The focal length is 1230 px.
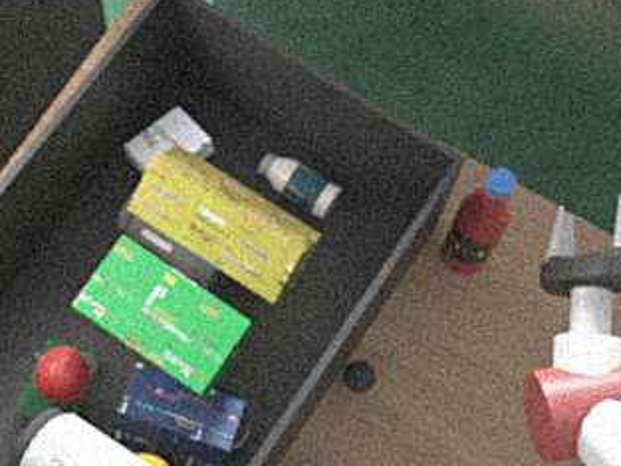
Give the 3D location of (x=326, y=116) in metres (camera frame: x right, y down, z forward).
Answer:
(0.018, -0.138, 1.444)

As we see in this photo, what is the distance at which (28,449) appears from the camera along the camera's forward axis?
1.217 m

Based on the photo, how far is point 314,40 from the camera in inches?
76.32

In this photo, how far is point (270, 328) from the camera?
58.76 inches

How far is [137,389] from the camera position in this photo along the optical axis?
1.344m

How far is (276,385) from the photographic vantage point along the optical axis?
1.468 meters

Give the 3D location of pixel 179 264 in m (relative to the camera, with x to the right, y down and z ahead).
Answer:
(-0.157, 0.038, 1.461)

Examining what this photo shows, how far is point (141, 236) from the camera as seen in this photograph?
4.809 ft

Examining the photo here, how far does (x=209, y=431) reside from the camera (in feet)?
4.385

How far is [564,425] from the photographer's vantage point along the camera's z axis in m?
1.178

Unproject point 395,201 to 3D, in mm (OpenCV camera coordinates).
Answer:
(106, -39, 1530)

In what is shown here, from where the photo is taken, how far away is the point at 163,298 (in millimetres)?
1311
